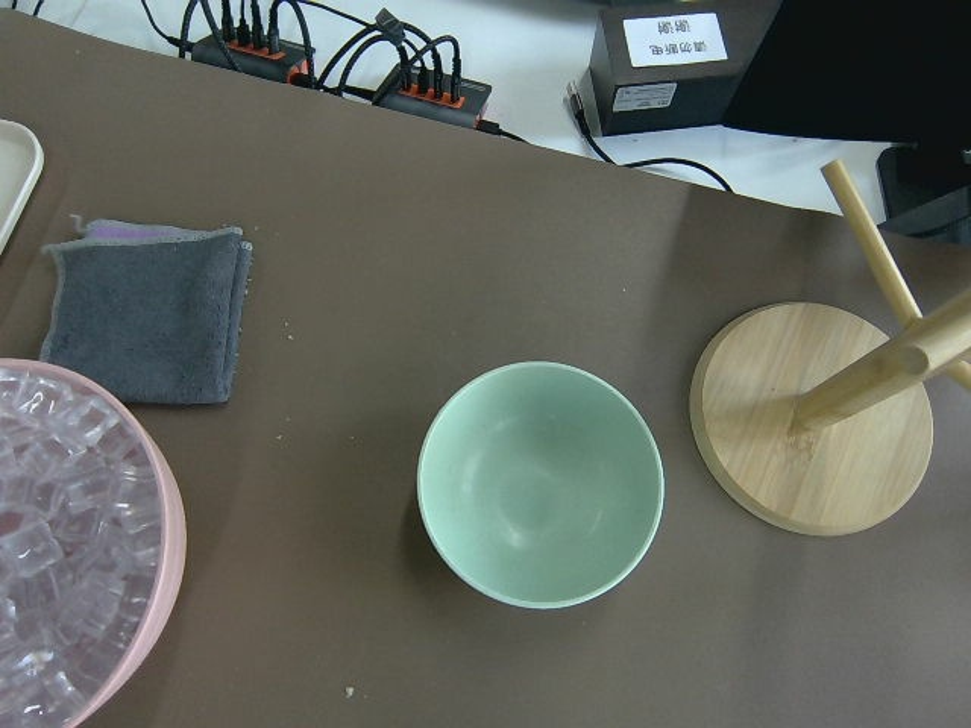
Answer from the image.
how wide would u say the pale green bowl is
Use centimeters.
roughly 13.3 centimetres

